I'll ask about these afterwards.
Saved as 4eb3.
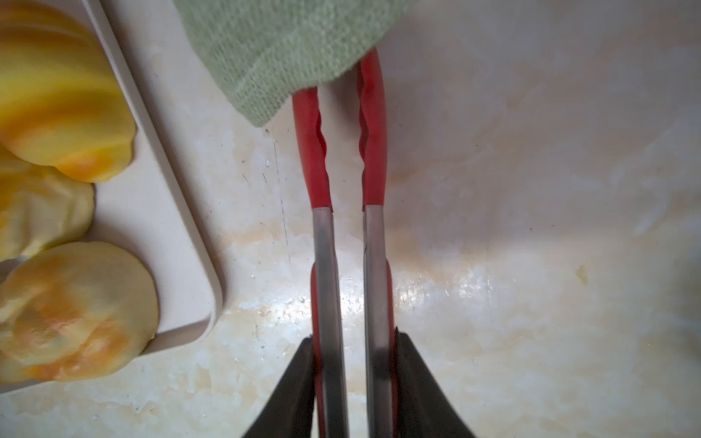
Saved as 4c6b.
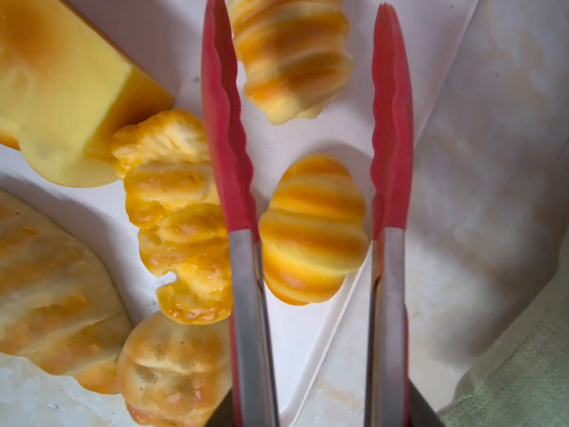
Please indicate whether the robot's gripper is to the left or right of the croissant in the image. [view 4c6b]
right

